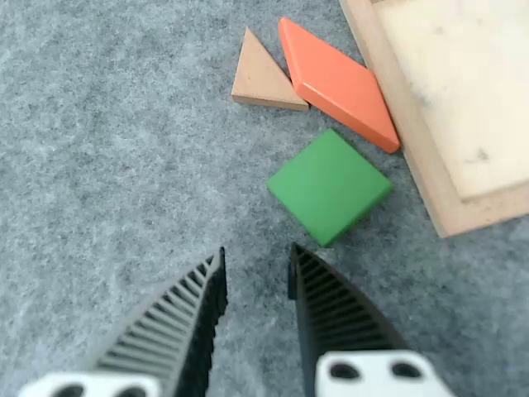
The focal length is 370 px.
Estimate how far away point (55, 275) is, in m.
0.157
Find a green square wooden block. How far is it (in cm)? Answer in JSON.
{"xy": [330, 186], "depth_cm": 13.6}
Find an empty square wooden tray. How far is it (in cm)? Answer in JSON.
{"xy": [413, 158], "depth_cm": 14.0}
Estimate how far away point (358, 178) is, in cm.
13.5
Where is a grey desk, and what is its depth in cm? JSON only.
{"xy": [100, 165], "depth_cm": 16.6}
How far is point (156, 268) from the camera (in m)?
0.153
